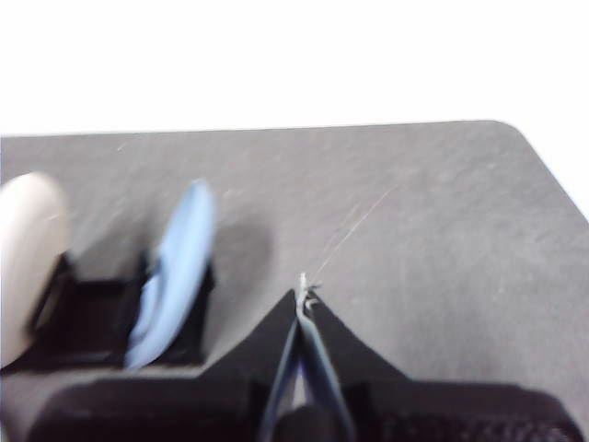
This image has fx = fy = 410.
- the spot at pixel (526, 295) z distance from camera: 52.6 cm
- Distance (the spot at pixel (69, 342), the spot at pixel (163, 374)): 12.0 cm
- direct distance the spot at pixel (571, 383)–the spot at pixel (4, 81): 96.5 cm
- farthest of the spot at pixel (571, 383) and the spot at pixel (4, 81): the spot at pixel (4, 81)
